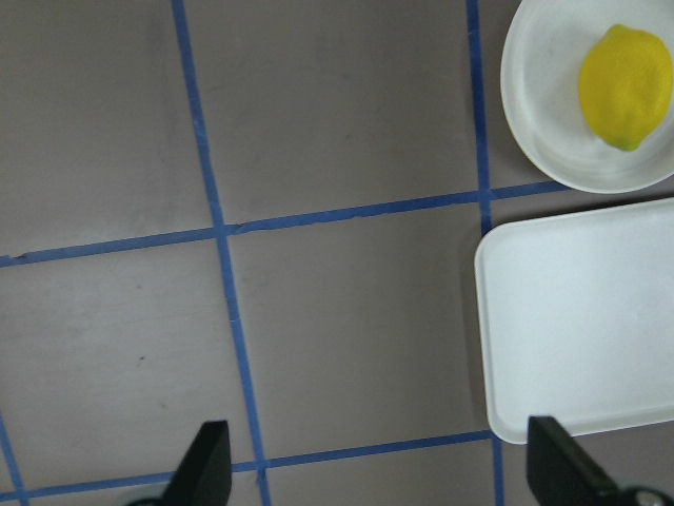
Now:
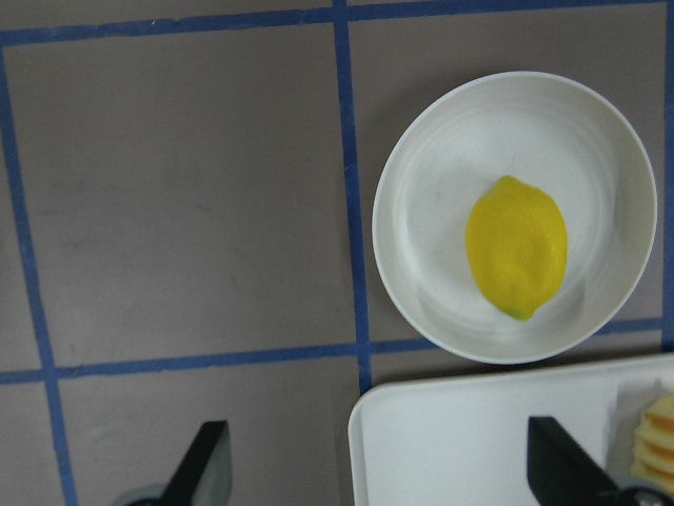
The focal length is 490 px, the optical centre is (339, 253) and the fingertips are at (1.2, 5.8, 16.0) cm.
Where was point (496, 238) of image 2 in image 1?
[615, 73]
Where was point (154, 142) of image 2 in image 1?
[304, 20]
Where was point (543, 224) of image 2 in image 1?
[656, 55]
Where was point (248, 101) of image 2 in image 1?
out of view
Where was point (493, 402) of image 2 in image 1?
[601, 233]
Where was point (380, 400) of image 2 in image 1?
[500, 238]
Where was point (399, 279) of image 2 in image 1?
[519, 128]
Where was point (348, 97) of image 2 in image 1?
out of view
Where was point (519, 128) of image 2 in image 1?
out of view
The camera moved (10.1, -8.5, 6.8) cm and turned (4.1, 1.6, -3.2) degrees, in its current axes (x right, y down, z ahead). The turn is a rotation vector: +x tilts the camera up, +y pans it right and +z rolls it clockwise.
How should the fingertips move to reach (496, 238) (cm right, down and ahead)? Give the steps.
In image 1: (615, 73)
Lens distortion: small
Without the rotation = (615, 73) rotated by (-4.1, -1.6, 3.2) degrees = (600, 129)
Disparity in y = 129 - 238 = -109 px
Pixels from centre = 129 - 253 = -124 px
Depth = (focal length * move down - pixels from centre * move ahead) / disparity = (490 * (-8.5) - (-124) * 6.8) / (-109) = (-4165 - (-843.2)) / (-109) = -3321.8 / (-109) = 30.5 cm
Right of the camera = (x - centre x) * depth / focal length = (496 - 339) * 30.5 / 490 = 9.8 cm
Down from the camera = (y - centre y) * depth / focal length = (238 - 253) * 30.5 / 490 = -0.9 cm
From the fingertips = (right, down, depth) - fingertips = (9.8, -0.9, 30.5) - (1.2, 5.8, 16.0) = (8.6, -6.7, 14.5) cm
Between the fingers? no
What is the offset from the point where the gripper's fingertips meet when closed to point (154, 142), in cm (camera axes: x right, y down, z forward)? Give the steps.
In image 1: (304, 20)
Lens distortion: small
Without the rotation = (304, 20) rotated by (-4.1, -1.6, 3.2) degrees = (303, 59)
Disparity in x = 303 - 154 = 149 px
Pixels from centre = 303 - 339 = -36 px
Depth = (focal length * move right - pixels from centre * move ahead) / disparity = (490 * 10.1 - (-36) * 6.8) / 149 = (4949 - (-244.8)) / 149 = 5193.8 / 149 = 34.9 cm
Right of the camera = (x - centre x) * depth / focal length = (154 - 339) * 34.9 / 490 = -13.2 cm
Down from the camera = (y - centre y) * depth / focal length = (142 - 253) * 34.9 / 490 = -7.9 cm
From the fingertips = (right, down, depth) - fingertips = (-13.2, -7.9, 34.9) - (1.2, 5.8, 16.0) = (-14.4, -13.7, 18.9) cm
Between the fingers? no
